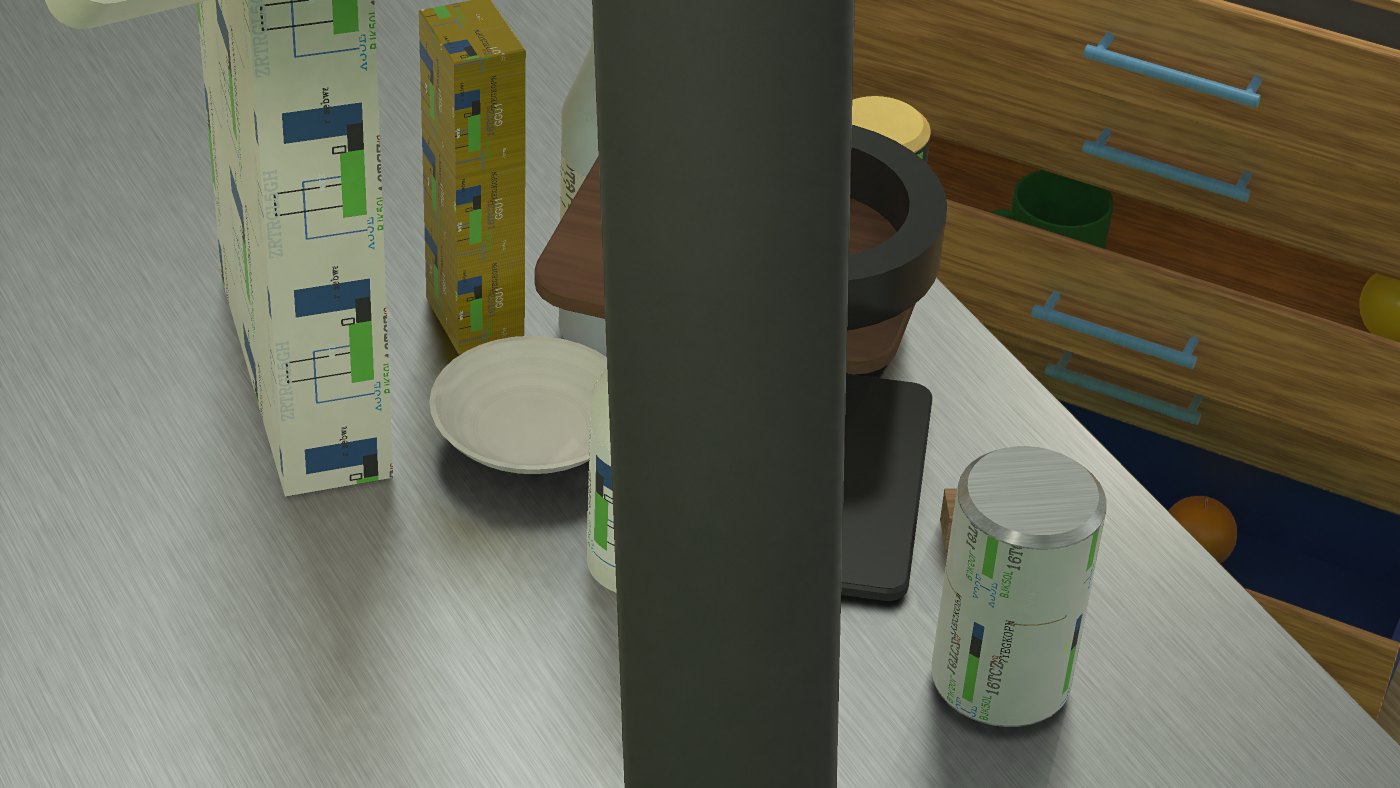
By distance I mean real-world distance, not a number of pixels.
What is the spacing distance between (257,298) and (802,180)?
66.1 cm

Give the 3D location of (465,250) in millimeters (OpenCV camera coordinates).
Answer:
(-121, -74, 1375)

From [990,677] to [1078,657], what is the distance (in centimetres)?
7.7

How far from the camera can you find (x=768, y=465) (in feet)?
2.402

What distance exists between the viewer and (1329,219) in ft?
7.450

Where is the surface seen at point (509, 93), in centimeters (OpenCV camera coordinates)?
(-9.4, -14.9, 132.4)

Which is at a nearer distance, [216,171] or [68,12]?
[68,12]

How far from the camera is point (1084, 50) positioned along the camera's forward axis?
7.158ft

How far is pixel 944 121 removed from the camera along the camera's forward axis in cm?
239.2

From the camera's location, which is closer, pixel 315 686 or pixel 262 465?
pixel 315 686

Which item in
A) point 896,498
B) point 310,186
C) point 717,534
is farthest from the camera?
point 896,498

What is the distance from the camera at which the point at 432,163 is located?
137.7 centimetres

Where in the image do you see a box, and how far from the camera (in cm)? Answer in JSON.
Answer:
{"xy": [473, 171], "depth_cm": 134.5}

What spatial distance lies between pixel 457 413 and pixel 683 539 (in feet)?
2.077

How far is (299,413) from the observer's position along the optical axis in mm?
1297

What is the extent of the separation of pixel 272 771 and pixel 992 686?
1.071ft

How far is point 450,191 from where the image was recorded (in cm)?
135.8

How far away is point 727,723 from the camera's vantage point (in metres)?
0.785
